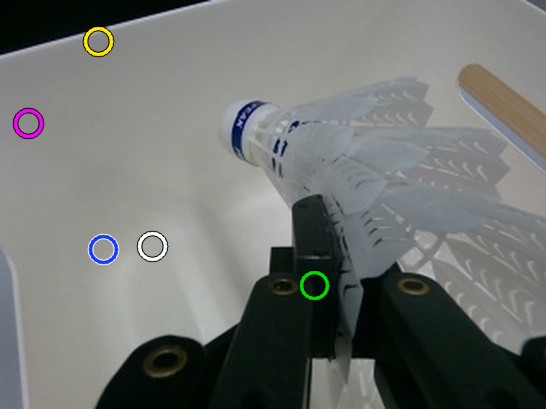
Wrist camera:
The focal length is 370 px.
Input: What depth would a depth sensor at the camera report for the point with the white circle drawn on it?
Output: 25.7 cm
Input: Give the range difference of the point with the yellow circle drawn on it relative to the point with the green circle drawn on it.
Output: 8.2 cm
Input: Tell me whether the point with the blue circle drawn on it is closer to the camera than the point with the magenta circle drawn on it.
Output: No
